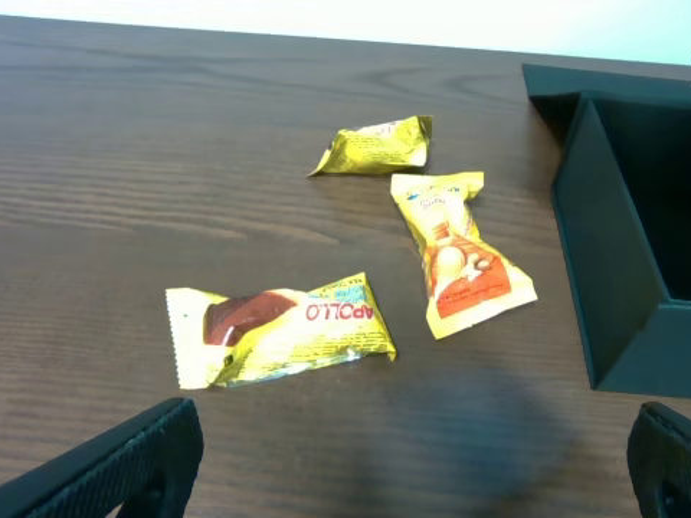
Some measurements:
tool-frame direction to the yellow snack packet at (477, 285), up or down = down
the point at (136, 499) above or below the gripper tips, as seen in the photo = below
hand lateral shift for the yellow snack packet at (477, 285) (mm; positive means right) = 39
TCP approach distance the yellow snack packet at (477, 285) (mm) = 169
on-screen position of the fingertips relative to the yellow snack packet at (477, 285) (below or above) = below
